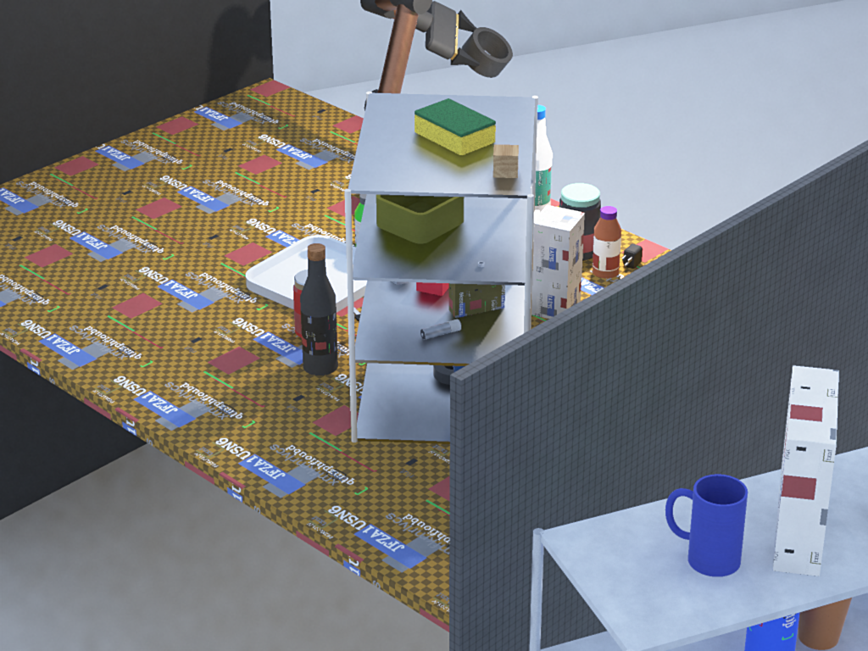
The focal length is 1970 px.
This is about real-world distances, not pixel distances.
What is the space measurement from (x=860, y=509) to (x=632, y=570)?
0.336 metres

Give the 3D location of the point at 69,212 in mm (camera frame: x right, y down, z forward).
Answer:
(-709, -220, 3828)

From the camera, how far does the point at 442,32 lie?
4040 mm

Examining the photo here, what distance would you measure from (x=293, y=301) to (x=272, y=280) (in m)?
0.201

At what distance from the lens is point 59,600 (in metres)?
4.032

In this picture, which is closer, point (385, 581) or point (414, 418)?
point (385, 581)

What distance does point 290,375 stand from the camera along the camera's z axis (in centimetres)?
332.7

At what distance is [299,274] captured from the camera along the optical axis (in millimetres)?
3390

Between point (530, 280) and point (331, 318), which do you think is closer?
point (530, 280)

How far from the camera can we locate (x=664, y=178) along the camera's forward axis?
565.3 centimetres

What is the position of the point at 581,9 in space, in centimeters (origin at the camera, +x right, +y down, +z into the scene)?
(48.3, -103.0, 641.2)

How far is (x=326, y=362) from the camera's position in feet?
10.874

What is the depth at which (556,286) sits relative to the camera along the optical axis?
3.441 metres

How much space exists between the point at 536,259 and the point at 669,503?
3.326ft

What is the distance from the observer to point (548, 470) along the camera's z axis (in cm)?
277.6

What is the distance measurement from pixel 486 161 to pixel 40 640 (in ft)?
5.055

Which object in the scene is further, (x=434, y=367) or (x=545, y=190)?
(x=545, y=190)

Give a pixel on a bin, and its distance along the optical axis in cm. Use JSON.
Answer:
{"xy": [419, 215], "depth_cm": 306.6}
